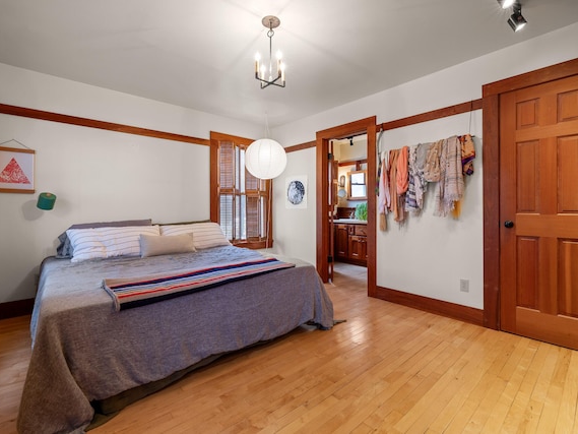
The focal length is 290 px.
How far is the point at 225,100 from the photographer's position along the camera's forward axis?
3.83 metres

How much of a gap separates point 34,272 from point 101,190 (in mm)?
1104

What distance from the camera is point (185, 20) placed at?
2.20 metres

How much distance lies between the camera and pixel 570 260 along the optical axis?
234 centimetres

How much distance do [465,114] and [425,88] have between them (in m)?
0.56

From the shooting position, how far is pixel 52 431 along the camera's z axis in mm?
1380

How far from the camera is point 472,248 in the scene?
285 cm

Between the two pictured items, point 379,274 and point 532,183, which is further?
point 379,274

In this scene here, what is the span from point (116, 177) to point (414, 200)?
11.7ft

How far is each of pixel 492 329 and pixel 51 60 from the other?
4.97 meters

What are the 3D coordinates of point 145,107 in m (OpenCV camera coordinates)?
(-1.90, -1.45, 3.77)

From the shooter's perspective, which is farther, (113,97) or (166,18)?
(113,97)

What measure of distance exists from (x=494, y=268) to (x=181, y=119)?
4172 mm

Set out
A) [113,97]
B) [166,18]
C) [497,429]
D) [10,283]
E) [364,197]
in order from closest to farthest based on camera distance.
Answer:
[497,429], [166,18], [10,283], [113,97], [364,197]

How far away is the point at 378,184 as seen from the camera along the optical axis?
11.6 feet

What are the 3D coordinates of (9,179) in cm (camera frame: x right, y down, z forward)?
(-287, -39, 290)

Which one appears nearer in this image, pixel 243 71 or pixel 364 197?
pixel 243 71

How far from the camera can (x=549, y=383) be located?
188 cm

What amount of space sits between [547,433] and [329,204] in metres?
3.26

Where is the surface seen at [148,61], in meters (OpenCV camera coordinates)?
(-1.39, -1.54, 2.82)

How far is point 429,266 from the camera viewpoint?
317 centimetres

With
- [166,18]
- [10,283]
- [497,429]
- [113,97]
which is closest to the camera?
[497,429]

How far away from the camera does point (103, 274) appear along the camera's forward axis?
220cm
